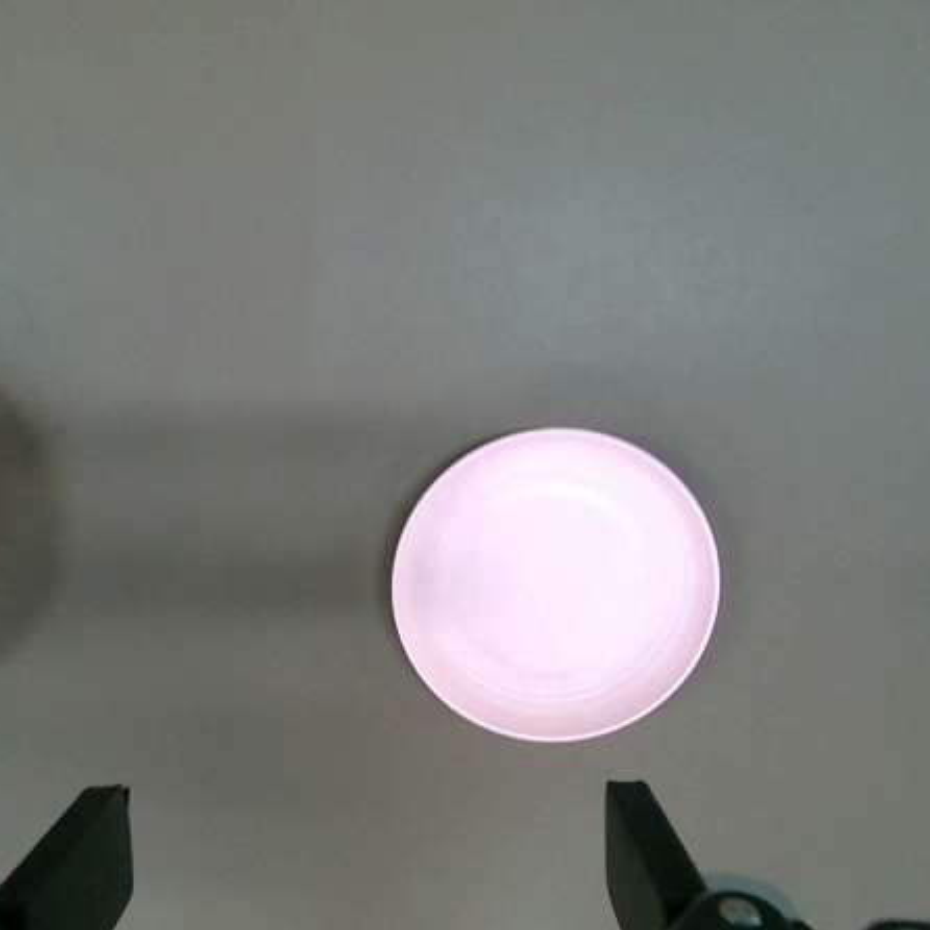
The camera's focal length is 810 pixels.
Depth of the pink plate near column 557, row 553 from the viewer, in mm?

Approximately 501 millimetres.

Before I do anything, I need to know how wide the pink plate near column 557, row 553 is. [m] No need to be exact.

Approximately 0.20 metres.

